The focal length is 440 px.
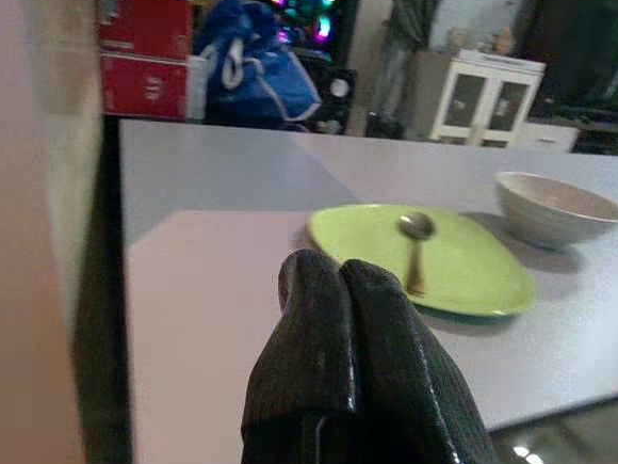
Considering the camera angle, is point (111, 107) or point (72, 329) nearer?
point (72, 329)

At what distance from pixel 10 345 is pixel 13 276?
5.9cm

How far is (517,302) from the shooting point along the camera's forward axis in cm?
39.1

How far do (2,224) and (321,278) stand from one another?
26.2 centimetres

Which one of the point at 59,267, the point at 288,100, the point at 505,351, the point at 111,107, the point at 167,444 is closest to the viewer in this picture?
the point at 167,444

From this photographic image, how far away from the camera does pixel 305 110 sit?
1.011m

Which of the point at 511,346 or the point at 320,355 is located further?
the point at 511,346

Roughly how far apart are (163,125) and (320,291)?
2.530ft

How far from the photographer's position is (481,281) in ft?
1.386

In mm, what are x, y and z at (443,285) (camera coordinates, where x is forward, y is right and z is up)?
(406, 128, -51)

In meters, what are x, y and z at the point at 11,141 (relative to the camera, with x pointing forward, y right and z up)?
(0.241, -0.167, 0.051)

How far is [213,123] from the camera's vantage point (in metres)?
0.912

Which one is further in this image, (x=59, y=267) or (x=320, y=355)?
(x=59, y=267)

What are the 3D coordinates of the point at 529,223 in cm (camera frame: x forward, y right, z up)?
(50.8, 26.1, 1.0)

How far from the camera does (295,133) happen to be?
86.6 cm

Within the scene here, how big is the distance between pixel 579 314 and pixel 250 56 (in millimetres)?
779

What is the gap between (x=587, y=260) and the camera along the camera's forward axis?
0.529 meters

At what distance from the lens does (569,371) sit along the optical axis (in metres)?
0.338

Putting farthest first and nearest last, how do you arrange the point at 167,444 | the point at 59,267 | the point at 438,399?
the point at 59,267
the point at 167,444
the point at 438,399

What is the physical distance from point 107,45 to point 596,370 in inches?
33.18

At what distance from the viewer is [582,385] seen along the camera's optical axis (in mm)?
325

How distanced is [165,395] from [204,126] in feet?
2.095

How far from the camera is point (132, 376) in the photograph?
0.260 m
